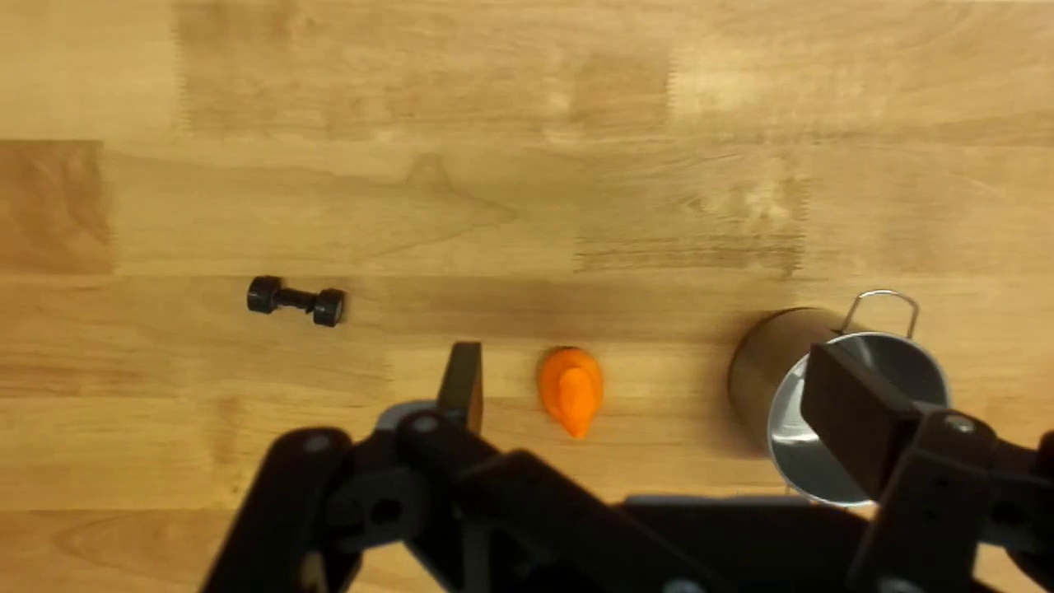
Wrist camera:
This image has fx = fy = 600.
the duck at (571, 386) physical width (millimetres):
38
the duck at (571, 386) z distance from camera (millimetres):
345
